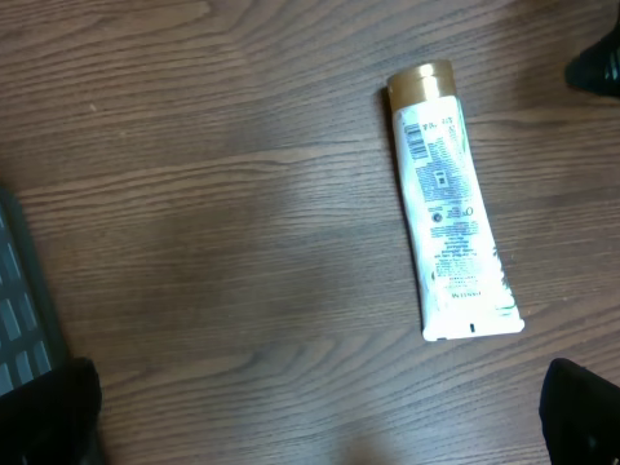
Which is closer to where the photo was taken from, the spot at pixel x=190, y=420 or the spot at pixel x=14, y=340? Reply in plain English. From the camera's viewpoint, the closer of the spot at pixel x=190, y=420 and the spot at pixel x=14, y=340 is the spot at pixel x=14, y=340.
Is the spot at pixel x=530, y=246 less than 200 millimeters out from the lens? No
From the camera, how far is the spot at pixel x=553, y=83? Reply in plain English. Along the camera's viewing axis, the spot at pixel x=553, y=83 is 338 millimeters out.
